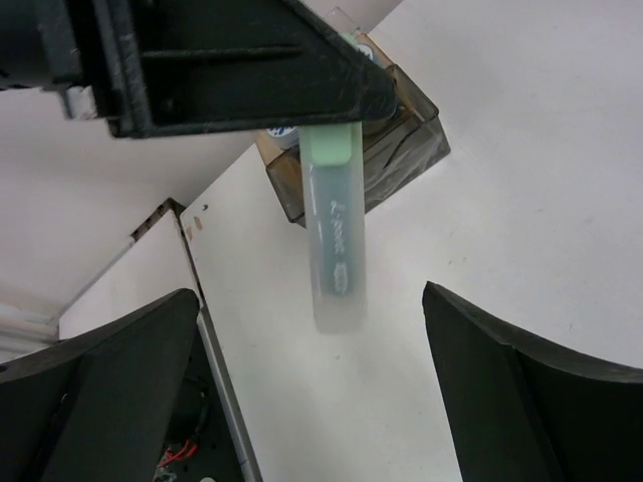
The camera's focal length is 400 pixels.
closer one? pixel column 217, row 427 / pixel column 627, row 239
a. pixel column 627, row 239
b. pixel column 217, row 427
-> a
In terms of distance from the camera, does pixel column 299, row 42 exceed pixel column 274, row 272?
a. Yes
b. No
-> b
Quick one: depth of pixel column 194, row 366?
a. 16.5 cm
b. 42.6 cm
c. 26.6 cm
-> b
